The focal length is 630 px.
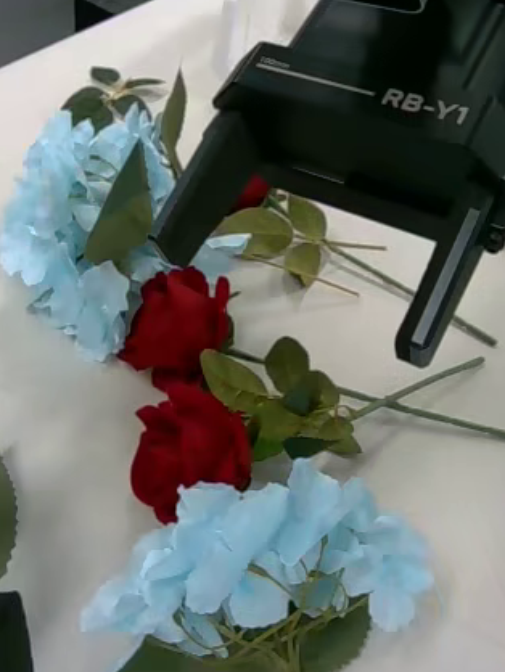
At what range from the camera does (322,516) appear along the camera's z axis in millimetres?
314

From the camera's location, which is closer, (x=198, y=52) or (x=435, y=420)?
(x=435, y=420)

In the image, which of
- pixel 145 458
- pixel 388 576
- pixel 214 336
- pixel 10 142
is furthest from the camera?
pixel 10 142

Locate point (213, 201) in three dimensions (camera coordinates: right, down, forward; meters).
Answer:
(-0.015, -0.052, 0.243)

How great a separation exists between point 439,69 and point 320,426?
240 mm

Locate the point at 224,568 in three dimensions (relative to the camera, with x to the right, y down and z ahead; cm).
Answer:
(-1.2, 10.5, 29.3)

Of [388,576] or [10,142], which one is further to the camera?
[10,142]

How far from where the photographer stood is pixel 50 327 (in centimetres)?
48.2

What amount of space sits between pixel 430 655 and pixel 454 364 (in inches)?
9.36

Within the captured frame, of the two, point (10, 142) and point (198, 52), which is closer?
point (10, 142)

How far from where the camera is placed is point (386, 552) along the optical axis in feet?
1.104

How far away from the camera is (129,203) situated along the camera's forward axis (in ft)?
1.278

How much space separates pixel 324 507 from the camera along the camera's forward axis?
12.45 inches

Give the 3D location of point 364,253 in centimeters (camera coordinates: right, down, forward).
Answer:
(10.9, -8.1, 60.6)

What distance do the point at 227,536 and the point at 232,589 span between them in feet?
0.082

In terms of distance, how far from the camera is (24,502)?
1.286 ft

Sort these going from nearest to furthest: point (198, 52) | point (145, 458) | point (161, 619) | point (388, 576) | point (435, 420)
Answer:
point (161, 619) → point (388, 576) → point (145, 458) → point (435, 420) → point (198, 52)

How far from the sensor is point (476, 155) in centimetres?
19.9

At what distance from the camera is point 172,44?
831 mm

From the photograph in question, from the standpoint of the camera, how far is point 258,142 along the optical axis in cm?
25.1

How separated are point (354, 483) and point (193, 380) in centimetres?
14.9

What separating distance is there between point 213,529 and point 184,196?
0.517 feet

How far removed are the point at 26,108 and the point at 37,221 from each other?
29.2cm
